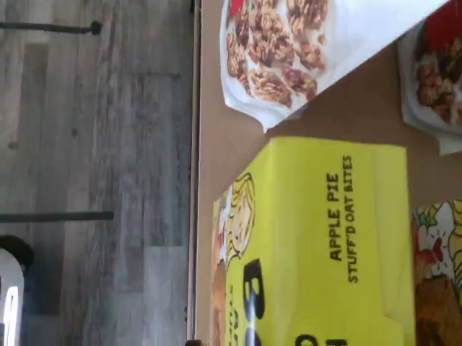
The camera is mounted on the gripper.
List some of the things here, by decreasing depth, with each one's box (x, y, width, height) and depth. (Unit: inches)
black metal rod: [0, 21, 103, 14], 42.4 in
black metal rod: [0, 211, 114, 12], 38.5 in
white snack bag: [398, 0, 64, 154], 11.2 in
white snack bag: [219, 0, 226, 131], 8.8 in
yellow snack box: [209, 138, 206, 208], 5.3 in

